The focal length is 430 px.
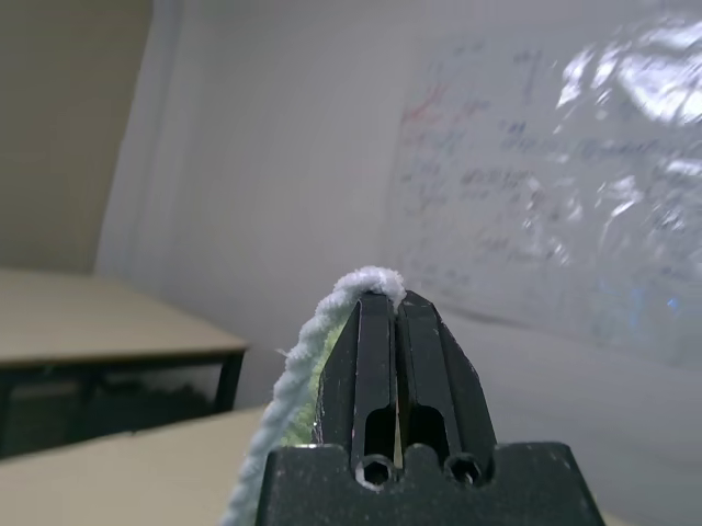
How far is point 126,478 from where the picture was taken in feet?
2.04

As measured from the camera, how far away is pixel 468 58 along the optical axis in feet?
3.93

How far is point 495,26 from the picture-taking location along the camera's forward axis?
3.818 ft

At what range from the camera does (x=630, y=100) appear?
965mm

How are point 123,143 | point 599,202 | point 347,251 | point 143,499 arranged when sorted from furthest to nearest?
point 123,143 → point 347,251 → point 599,202 → point 143,499

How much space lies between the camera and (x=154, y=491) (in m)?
0.61

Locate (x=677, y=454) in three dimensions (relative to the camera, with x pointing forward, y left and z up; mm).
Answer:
(867, -665, -383)

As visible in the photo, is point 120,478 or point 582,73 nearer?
point 120,478

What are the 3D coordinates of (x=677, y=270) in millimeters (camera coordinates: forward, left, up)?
(891, -685, -12)

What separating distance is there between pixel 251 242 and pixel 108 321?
56.6 cm

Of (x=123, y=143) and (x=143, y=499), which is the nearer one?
(x=143, y=499)

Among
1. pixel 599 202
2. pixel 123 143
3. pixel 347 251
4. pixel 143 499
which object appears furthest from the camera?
pixel 123 143

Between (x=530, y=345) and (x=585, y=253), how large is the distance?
0.25 meters

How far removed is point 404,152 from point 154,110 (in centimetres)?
133.4

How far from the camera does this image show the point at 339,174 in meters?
1.43

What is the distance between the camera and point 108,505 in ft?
1.83

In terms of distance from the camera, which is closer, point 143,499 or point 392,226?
point 143,499

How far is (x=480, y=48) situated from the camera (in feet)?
3.87

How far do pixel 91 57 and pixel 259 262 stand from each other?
1.14 meters

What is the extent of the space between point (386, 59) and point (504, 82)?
15.92 inches

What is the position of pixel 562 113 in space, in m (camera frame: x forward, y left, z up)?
(1.045, -0.523, 0.368)

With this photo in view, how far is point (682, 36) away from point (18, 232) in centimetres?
220.1

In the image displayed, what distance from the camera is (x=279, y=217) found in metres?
1.58
